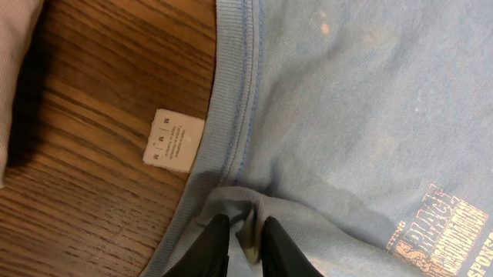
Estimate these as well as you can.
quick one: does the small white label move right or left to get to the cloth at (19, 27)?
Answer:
left
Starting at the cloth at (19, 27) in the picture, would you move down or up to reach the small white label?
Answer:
down
